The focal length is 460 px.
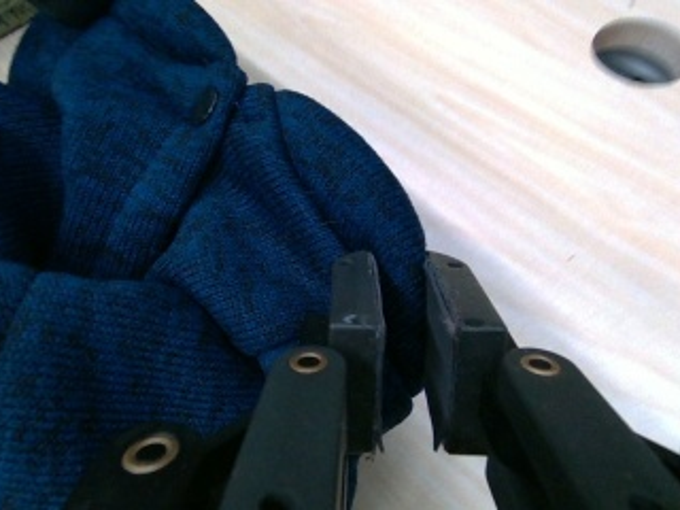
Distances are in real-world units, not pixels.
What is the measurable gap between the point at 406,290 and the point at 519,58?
8.05 inches

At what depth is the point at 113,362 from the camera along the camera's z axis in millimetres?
90

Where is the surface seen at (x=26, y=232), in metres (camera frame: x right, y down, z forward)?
(-0.084, -0.006, 0.125)

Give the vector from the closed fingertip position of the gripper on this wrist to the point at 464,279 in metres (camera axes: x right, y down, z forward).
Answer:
(0.013, -0.002, -0.022)

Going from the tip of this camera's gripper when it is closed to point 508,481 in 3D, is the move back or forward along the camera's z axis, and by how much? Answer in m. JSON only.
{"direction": "back", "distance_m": 0.047}

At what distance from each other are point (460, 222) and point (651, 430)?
0.11m

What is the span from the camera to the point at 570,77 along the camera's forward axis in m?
0.24

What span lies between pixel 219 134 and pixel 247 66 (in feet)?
0.52

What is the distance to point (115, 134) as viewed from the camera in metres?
0.13

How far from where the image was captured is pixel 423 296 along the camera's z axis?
96 mm

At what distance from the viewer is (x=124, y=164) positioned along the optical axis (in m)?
0.13

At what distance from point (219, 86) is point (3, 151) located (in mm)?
66

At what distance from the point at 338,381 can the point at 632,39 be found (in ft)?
0.94

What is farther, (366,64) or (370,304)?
(366,64)

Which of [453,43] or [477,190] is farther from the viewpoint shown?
[453,43]

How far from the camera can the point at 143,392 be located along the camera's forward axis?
0.09 metres

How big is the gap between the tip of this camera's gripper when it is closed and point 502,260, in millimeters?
101

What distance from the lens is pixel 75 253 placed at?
0.13m

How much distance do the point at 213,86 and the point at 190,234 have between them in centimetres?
4.7

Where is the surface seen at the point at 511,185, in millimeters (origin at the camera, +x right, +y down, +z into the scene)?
(79, -32, 211)

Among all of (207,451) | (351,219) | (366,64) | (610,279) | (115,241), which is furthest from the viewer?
(366,64)

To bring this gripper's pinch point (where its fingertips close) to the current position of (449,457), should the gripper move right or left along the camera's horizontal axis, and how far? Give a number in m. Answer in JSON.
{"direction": "right", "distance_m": 0.028}

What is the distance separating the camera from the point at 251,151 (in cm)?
11.4

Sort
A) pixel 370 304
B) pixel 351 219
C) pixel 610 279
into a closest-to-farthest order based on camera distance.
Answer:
1. pixel 370 304
2. pixel 351 219
3. pixel 610 279

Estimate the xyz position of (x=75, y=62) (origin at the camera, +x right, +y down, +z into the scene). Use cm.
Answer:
(-8.5, -6.2, 14.9)

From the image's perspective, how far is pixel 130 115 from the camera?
5.24 inches
